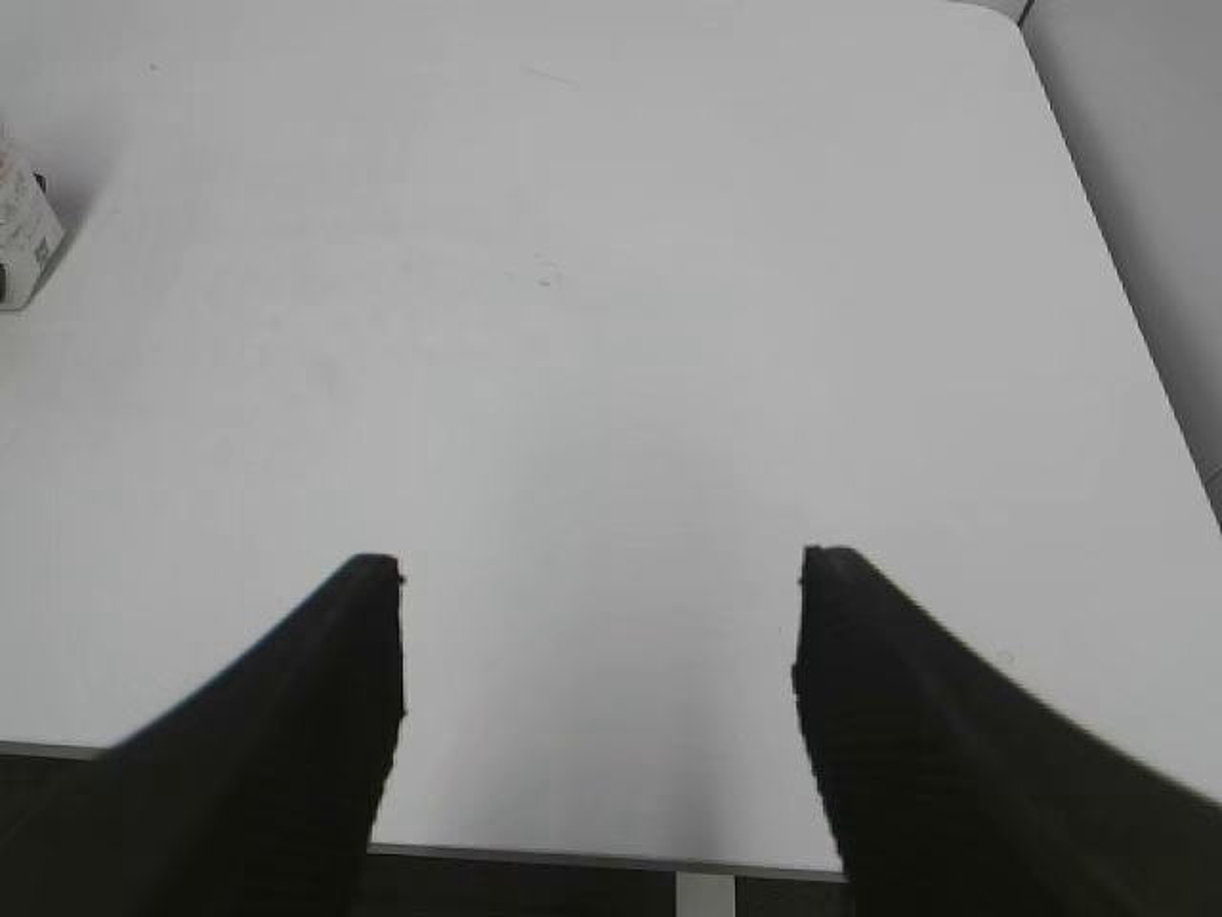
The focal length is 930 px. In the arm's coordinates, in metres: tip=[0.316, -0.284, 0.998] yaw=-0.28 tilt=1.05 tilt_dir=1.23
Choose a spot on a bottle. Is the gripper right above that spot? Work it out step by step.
Bottle: at (25, 228)
Spot straight below the gripper: (517, 911)
Gap right in the image ≈ -0.228 m
Gap up in the image ≈ 0.265 m
Image right, in the arm's axes = (cos(yaw), sin(yaw)) = (cos(-0.28), sin(-0.28)) = (0.961, -0.276)
Image up, in the arm's axes = (-sin(yaw), cos(yaw)) = (0.276, 0.961)
Move = gap right × image right + gap up × image up = -0.228 × (0.961, -0.276) + 0.265 × (0.276, 0.961) = (-0.146, 0.318) m
Goal = tip + move = (0.316, -0.284) + (-0.146, 0.318) = (0.170, 0.034) m
Length of the move = √((-0.146)² + 0.318²) = 0.350 m
Lined up (within 0.02 m)? 0.350 ≥ 0.02, so no
